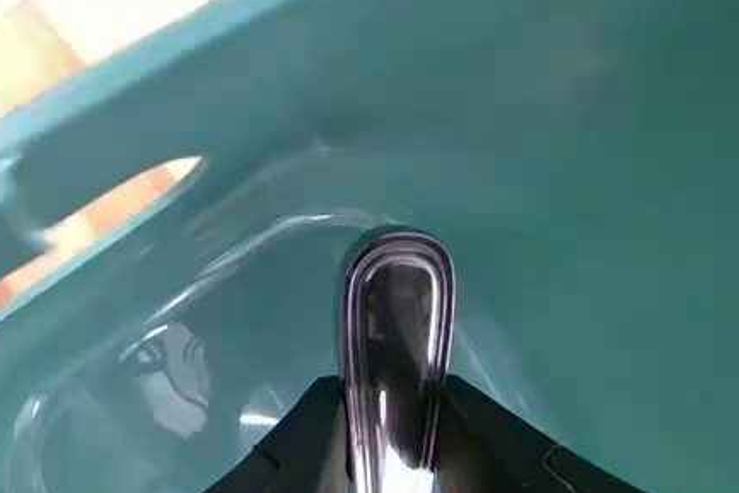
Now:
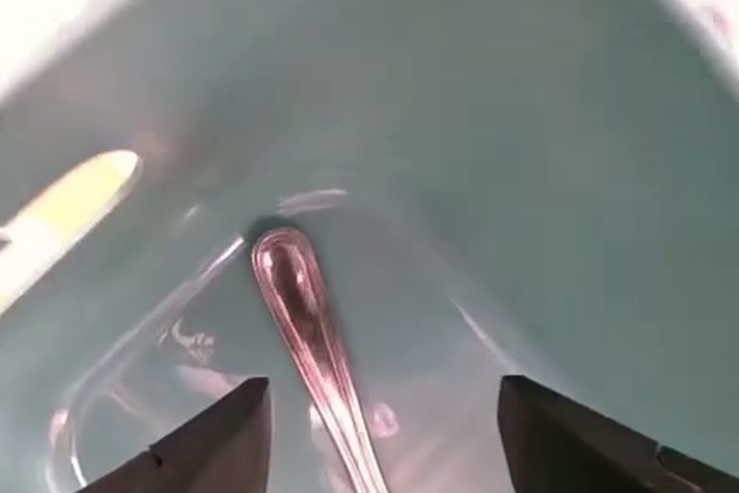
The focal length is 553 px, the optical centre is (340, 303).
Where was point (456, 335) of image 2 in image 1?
hidden
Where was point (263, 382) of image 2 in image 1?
on the gripper
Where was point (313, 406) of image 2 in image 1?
hidden
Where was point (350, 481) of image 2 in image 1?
out of view
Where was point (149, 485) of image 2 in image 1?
on the gripper
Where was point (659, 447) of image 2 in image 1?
on the gripper
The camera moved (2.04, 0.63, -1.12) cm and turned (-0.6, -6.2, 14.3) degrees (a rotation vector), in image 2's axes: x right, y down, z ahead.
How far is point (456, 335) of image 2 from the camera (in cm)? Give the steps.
In image 1: hidden, so can't triangulate
Depth ≈ 18.4 cm
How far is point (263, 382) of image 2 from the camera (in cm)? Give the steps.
In image 1: it moves with the camera, so can't triangulate
Depth ≈ 10.3 cm
